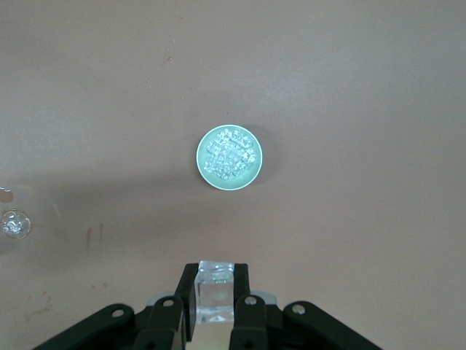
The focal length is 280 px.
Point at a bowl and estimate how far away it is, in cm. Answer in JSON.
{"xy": [204, 171], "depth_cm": 59.3}
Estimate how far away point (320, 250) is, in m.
0.657
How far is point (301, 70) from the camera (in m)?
0.586
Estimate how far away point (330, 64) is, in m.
0.582
